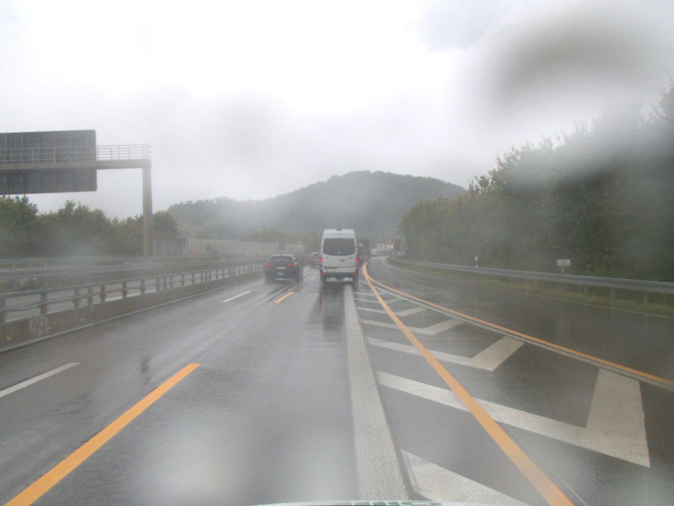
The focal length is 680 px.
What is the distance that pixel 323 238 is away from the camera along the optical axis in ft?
110

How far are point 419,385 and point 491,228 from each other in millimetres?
38806

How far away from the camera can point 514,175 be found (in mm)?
38944

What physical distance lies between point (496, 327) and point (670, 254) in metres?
13.7

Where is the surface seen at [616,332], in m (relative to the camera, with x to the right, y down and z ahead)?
(10.35, 2.79, 24.97)

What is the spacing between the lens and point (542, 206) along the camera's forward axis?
3778cm

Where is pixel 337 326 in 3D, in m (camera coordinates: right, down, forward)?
(0.02, 3.42, 33.21)

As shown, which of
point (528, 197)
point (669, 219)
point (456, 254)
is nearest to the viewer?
point (669, 219)

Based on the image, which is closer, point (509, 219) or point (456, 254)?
point (509, 219)

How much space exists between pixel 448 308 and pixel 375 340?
7.55 metres

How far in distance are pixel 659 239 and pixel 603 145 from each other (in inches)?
281

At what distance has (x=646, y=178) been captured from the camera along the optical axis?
88.3ft

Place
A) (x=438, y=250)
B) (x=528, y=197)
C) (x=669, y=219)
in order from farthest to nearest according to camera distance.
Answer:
1. (x=438, y=250)
2. (x=528, y=197)
3. (x=669, y=219)

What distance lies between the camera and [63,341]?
12.1 meters

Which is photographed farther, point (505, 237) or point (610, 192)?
point (505, 237)

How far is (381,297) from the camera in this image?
24085 mm

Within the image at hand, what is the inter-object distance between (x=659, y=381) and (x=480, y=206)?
41.8 m

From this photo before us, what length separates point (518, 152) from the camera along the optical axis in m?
40.6

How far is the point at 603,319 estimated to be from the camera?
84.3 ft

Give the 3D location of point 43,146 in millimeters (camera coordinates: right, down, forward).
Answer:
(-21280, -7350, 49823)

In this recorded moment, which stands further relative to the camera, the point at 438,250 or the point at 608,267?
the point at 438,250

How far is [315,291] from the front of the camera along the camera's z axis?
109 feet

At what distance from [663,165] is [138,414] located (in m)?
25.1
